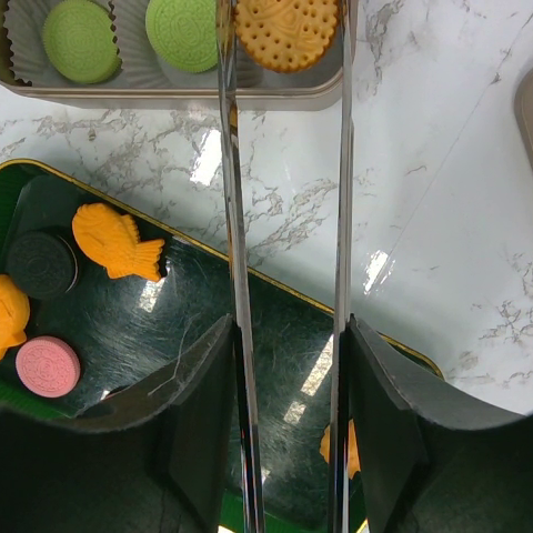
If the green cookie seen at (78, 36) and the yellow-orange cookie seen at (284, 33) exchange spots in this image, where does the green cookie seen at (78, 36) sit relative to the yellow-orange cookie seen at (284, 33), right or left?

right

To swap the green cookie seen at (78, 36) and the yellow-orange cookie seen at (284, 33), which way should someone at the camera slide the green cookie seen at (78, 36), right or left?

right

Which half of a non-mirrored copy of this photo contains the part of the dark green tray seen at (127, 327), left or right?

left

